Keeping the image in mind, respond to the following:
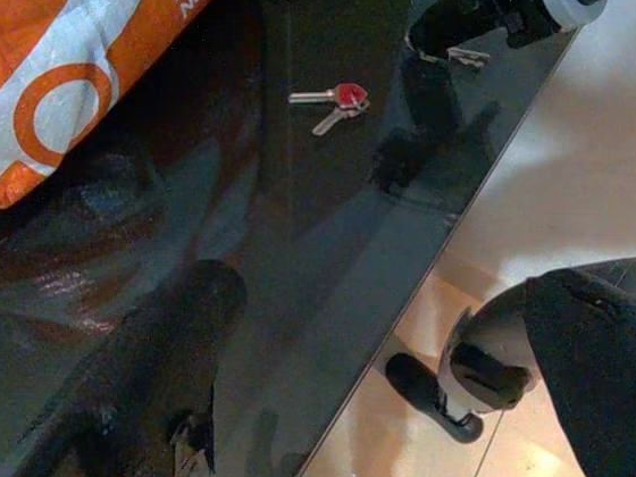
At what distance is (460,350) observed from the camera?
50.4cm

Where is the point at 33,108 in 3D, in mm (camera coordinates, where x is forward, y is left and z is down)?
(231, 137, -63)

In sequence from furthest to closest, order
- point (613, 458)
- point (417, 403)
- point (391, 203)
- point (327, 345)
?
point (417, 403), point (391, 203), point (327, 345), point (613, 458)

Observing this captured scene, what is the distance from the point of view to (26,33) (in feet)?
0.695

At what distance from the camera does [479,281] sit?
0.940m

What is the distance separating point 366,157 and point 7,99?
192 mm

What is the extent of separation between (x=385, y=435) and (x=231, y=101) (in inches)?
33.76

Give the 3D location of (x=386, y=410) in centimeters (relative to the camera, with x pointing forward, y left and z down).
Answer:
(99.4, -15.0, 37.5)

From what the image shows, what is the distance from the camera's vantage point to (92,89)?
25.4cm

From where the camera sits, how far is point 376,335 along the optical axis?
0.826 feet

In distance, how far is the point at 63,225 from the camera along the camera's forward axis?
0.268 meters

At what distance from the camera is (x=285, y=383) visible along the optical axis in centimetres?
23.7

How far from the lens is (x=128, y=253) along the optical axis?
10.43 inches

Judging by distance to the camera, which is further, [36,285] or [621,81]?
[621,81]

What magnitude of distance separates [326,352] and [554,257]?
0.663 m

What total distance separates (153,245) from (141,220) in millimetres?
18

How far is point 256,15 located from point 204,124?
108mm

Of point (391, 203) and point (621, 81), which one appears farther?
point (621, 81)

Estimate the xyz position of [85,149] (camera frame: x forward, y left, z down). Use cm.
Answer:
(28.8, 14.1, -5.4)

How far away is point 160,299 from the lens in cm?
8.1

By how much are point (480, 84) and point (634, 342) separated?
0.998 ft

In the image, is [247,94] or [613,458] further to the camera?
[247,94]

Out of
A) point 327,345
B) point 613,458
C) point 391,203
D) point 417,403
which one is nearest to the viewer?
point 613,458
